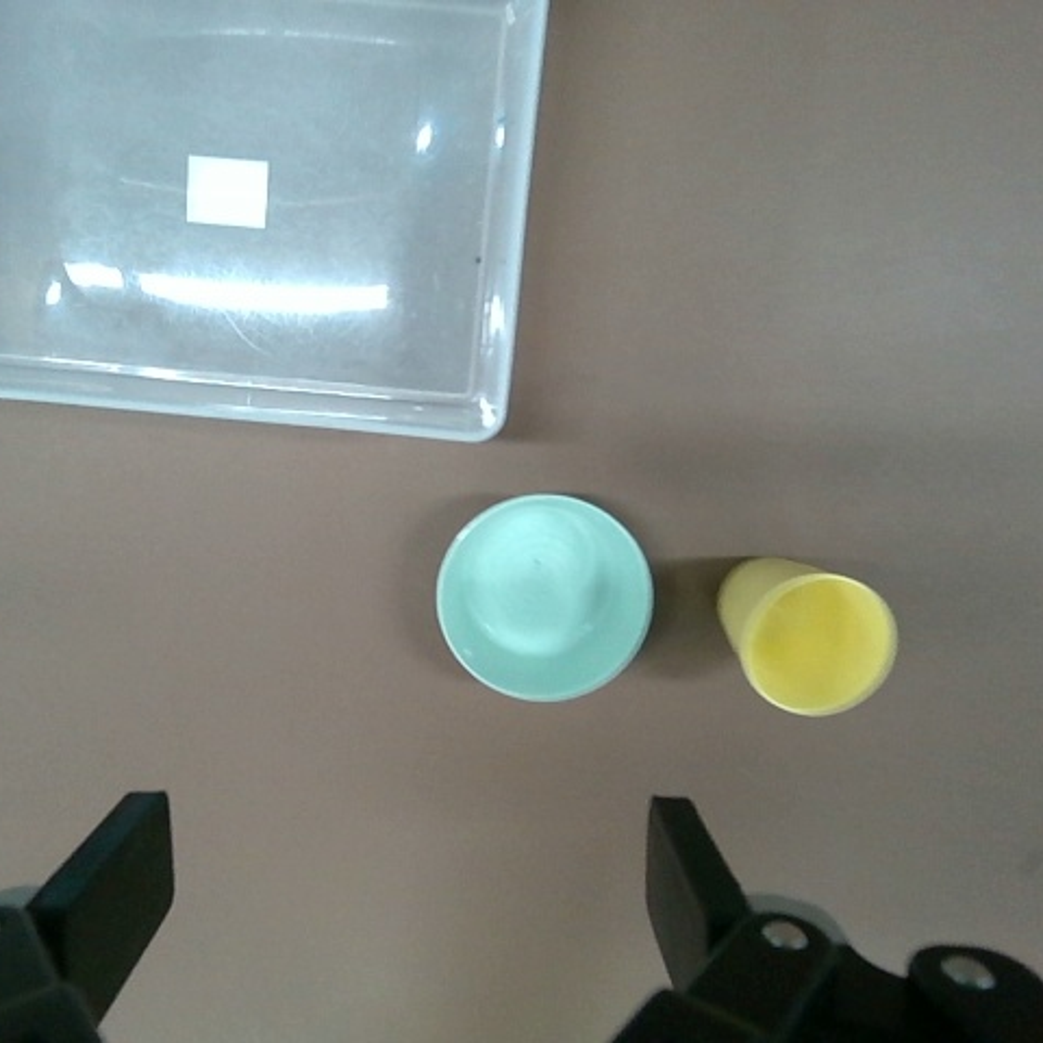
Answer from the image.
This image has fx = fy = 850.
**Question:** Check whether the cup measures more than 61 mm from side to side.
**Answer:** yes

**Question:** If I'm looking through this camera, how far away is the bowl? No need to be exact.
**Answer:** 515 mm

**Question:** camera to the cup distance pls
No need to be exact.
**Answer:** 487 mm

